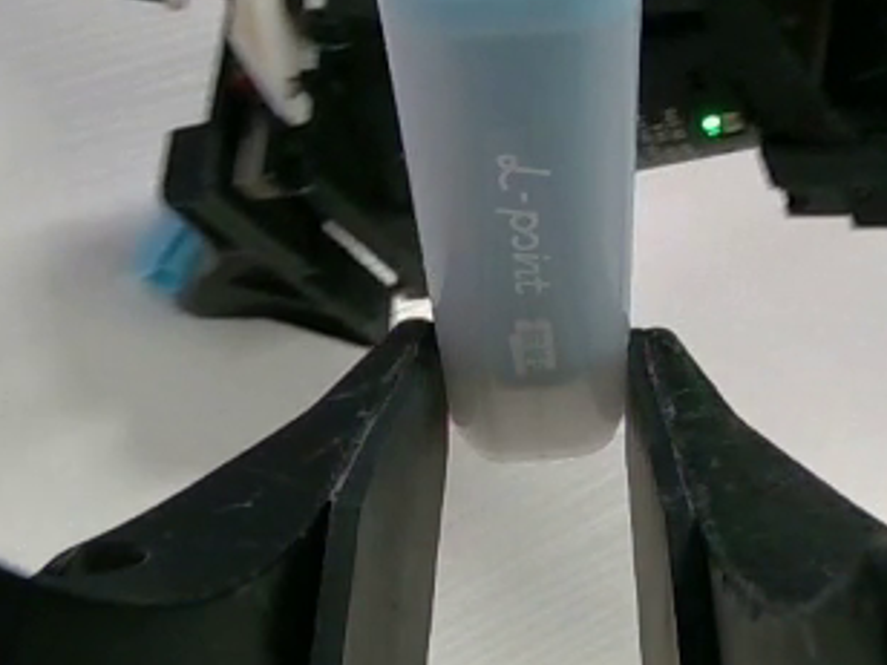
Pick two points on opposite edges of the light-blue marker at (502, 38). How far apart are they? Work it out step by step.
True size ~ 2.1 cm
Endpoints: (387, 38), (637, 38)
Size in the image = 637 - 387 = 250 px
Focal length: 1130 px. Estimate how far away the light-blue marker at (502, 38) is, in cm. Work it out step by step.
Distance = focal length * true size / size in the image = 1130 * 2.1 / 250 = 9.5 cm
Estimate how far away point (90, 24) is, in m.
0.403
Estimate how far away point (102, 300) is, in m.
0.366
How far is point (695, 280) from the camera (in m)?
0.461
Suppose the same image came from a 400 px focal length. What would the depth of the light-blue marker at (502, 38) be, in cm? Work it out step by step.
Distance = focal length * true size / size in the image = 400 * 2.1 / 250 = 3.4 cm
